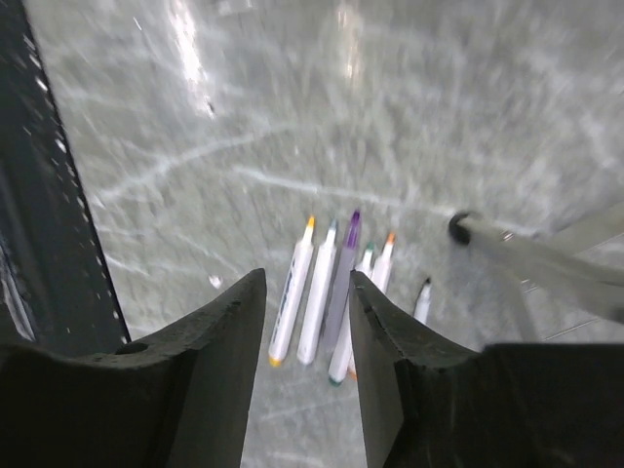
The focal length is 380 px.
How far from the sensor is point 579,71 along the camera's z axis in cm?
25.0

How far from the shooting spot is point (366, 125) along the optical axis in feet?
0.831

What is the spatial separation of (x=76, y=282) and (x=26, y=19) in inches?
6.67

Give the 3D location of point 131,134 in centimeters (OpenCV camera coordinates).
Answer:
(-12.3, -6.4, 25.0)

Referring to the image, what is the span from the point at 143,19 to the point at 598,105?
301mm

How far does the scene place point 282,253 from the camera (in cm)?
27.0

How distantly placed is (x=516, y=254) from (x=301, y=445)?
225 millimetres

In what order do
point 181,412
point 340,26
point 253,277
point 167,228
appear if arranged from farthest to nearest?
point 167,228
point 340,26
point 253,277
point 181,412

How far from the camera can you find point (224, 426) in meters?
0.088

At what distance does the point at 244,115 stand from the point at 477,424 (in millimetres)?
243

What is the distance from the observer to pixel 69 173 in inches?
9.96

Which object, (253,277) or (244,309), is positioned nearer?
(244,309)

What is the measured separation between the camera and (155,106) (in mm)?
247

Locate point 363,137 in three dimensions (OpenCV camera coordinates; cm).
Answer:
(2.9, -6.2, 25.5)

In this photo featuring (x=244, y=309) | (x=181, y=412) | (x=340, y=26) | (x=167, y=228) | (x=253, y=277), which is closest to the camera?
(x=181, y=412)

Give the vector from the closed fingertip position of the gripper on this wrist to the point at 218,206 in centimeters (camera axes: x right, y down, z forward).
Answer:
(-6.3, -3.6, 11.3)

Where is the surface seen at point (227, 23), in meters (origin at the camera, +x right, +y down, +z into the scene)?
(-0.057, -0.130, 0.238)

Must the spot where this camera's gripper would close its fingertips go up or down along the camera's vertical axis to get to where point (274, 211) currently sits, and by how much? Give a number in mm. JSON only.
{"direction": "up", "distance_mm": 33}

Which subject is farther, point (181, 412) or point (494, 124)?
point (494, 124)

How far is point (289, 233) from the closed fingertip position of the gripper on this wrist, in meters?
0.120

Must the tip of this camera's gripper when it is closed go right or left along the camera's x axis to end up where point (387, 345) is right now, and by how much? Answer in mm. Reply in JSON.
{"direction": "right", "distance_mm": 19}

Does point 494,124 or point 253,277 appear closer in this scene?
point 253,277

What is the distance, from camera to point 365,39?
0.242 metres

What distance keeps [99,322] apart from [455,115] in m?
0.289

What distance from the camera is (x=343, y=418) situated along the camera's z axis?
30.1 centimetres

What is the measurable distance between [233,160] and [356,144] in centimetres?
8.3

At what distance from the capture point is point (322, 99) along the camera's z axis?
249 millimetres
